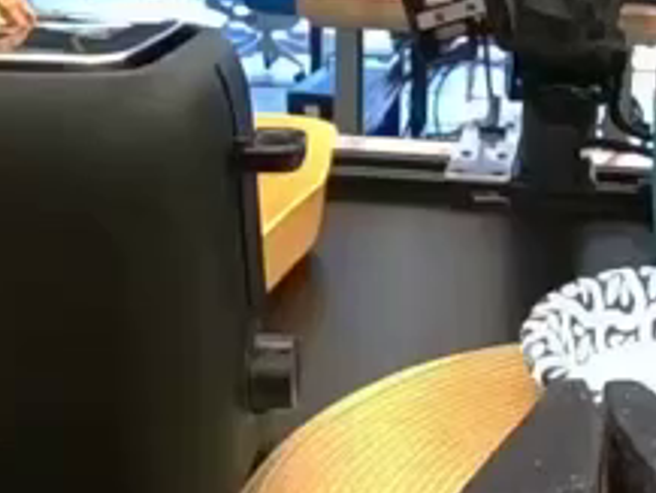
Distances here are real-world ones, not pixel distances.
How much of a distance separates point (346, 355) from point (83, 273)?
0.228 m

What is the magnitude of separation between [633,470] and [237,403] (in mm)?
295

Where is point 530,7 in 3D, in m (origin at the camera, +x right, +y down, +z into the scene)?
(0.106, -0.124, 0.500)

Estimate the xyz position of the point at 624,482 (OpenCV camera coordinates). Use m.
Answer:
(0.026, 0.021, 0.084)

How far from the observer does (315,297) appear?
1.923 ft

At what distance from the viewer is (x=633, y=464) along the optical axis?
8.2cm

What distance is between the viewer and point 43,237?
30.6cm

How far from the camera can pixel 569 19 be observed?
20.41 inches

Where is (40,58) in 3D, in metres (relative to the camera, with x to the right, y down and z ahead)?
(-0.083, -0.055, 0.310)

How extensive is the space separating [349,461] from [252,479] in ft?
0.133

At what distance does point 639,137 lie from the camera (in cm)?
75.4

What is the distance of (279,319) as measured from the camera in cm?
56.0

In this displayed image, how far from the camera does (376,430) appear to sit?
439 mm

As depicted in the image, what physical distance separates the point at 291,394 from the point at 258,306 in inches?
1.50

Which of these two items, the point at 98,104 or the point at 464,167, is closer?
the point at 98,104

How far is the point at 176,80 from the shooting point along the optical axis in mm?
324

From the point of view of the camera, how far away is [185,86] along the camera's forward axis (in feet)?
1.077

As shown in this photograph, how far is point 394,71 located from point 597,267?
2.381 m

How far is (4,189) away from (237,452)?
0.426 ft
